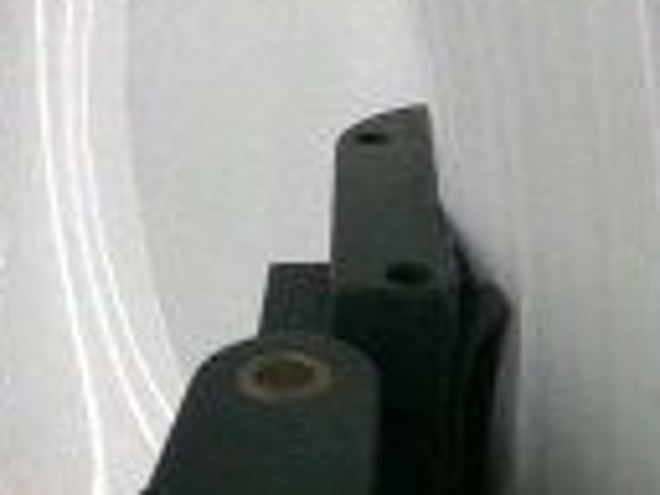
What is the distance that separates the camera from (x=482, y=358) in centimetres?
8.5

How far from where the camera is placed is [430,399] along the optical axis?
8.5cm

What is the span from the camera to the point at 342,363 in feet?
0.254

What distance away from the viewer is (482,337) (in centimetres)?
8.5
